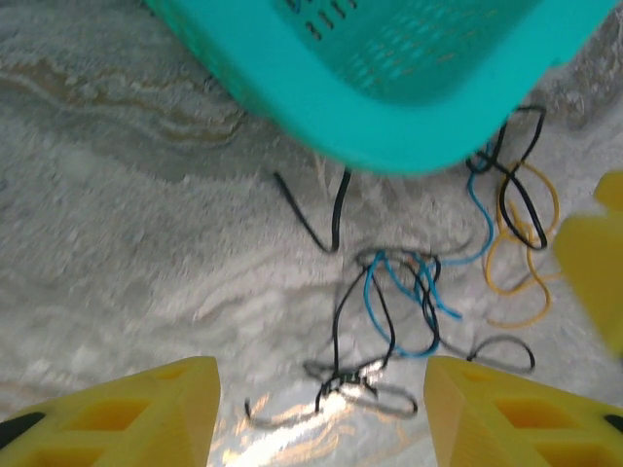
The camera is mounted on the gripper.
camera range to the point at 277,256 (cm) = 17.0
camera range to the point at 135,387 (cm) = 7.3
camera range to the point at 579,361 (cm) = 23.7
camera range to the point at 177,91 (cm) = 15.7
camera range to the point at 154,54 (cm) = 15.4
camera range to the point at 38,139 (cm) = 13.9
